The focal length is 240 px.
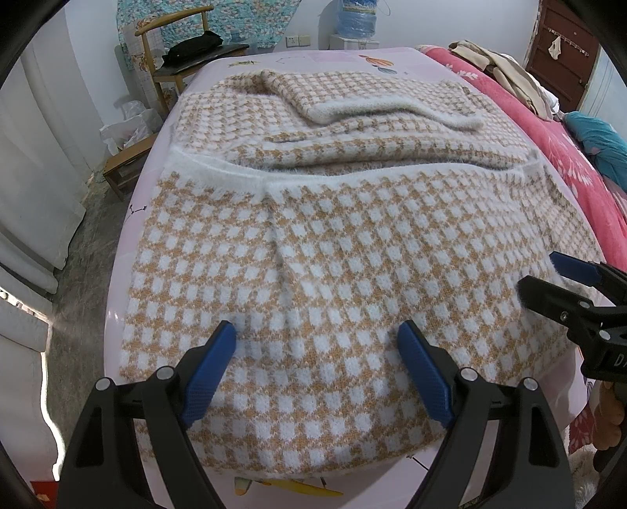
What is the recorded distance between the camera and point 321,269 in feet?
0.406

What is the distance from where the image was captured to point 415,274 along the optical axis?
4.45 inches

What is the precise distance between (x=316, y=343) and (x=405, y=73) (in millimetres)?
500

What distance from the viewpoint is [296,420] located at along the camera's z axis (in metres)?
0.089

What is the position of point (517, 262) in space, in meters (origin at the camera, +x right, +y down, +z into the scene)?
(0.119, -0.001, 0.104)

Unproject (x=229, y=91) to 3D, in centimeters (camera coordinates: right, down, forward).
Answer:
(-9.5, -19.5, 21.0)

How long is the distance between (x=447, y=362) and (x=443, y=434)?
4.9 centimetres

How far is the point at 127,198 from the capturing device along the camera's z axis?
0.784 metres

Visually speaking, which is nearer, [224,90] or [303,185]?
[303,185]

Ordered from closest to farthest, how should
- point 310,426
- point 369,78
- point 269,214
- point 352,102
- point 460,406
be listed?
point 460,406 < point 310,426 < point 269,214 < point 352,102 < point 369,78

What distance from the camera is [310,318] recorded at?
112mm

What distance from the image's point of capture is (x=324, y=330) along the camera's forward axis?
0.358 ft

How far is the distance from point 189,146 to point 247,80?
0.463 feet

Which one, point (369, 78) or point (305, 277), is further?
point (369, 78)

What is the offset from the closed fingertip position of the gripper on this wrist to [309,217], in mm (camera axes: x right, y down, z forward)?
(-2, -61, 4)

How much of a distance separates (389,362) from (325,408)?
0.118ft

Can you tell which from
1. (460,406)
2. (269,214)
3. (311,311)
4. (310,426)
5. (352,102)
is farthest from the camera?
(352,102)

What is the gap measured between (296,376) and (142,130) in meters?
1.350

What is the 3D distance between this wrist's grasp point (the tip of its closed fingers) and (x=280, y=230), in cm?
5.7

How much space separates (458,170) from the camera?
0.469 ft

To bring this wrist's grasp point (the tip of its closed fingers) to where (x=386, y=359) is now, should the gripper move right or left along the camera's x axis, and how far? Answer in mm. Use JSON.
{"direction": "right", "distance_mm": 34}

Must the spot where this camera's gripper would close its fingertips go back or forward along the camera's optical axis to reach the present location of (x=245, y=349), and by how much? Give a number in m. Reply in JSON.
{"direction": "back", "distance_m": 0.024}

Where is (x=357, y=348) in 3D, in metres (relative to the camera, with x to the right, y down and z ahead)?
(0.020, 0.039, 0.105)

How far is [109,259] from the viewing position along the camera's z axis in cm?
65.3

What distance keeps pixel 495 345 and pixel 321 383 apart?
0.289ft

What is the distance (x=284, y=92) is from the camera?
19.6 centimetres

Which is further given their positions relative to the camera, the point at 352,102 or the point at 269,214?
the point at 352,102
